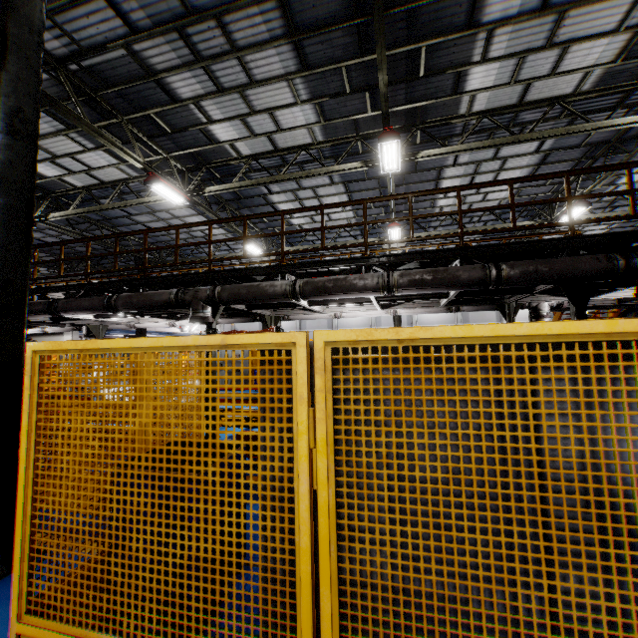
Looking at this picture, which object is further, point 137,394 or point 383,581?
point 137,394

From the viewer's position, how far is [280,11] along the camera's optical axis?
21.9ft

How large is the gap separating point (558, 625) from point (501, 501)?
1.77 feet

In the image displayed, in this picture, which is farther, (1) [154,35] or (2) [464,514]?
(1) [154,35]

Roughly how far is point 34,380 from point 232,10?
8.07 metres

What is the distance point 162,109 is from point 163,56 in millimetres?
1757

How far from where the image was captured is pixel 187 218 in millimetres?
16969

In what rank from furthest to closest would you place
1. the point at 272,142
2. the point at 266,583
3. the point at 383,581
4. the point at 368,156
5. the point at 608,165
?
1. the point at 368,156
2. the point at 272,142
3. the point at 608,165
4. the point at 266,583
5. the point at 383,581

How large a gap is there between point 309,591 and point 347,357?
45.4 inches

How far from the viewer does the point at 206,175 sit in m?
12.9

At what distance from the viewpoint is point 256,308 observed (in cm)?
995

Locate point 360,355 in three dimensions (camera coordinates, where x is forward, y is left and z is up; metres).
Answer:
(1.62, -0.21, -0.18)

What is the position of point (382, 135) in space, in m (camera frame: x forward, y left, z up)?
(8.63, -1.71, 4.98)

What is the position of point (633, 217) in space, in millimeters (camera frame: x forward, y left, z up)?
(5980, -5896, 1897)

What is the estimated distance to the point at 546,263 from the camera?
5.82 meters

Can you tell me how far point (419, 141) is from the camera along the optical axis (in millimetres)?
10898

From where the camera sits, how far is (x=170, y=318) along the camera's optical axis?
40.9ft

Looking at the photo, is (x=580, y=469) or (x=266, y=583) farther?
(x=266, y=583)

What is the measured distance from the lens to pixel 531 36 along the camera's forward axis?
736 centimetres

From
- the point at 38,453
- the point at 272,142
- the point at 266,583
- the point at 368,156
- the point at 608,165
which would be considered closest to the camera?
the point at 266,583

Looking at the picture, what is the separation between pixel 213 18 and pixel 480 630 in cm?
991

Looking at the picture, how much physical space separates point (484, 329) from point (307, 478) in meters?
1.12

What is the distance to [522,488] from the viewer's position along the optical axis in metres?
1.48
